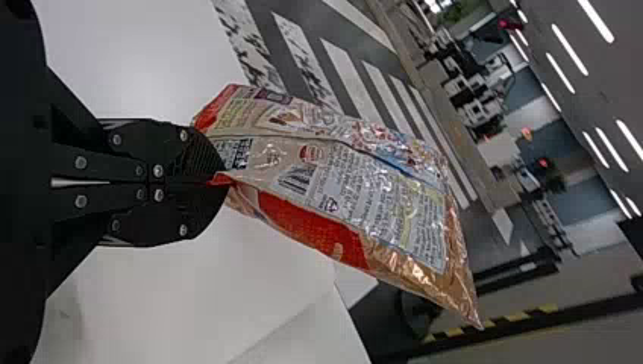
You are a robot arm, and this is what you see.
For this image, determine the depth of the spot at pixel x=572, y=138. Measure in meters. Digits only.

11.8

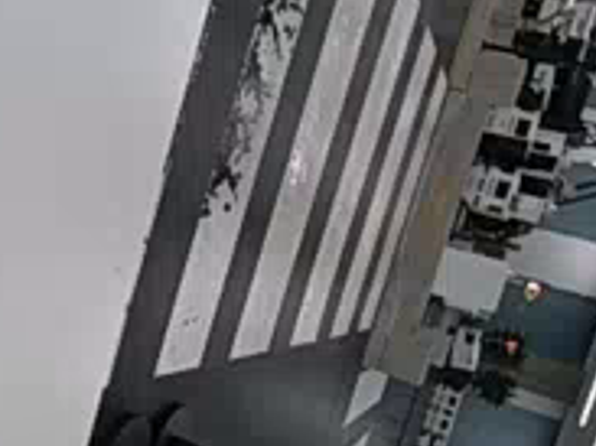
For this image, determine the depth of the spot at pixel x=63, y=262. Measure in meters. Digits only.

0.6

